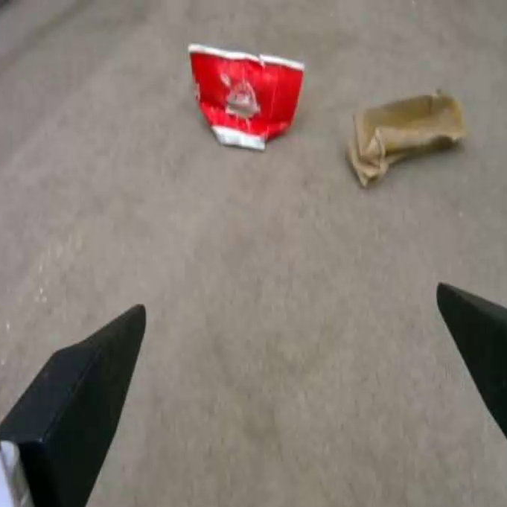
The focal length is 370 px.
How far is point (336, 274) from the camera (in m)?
0.416
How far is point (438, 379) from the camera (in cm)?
35.1
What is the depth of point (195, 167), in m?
0.515
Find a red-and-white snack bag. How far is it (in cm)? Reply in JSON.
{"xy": [244, 96], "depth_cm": 52.8}
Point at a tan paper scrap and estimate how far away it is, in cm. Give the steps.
Location: (403, 132)
Opposite edges: (347, 156), (458, 104)
Span in pixels = sqrt((458 - 347)^2 + (156 - 104)^2) = 123 px
Actual span: about 17.1 cm
Distance = focal length * actual span / span in pixels = 370 * 17.1 / 123 = 51.4 cm
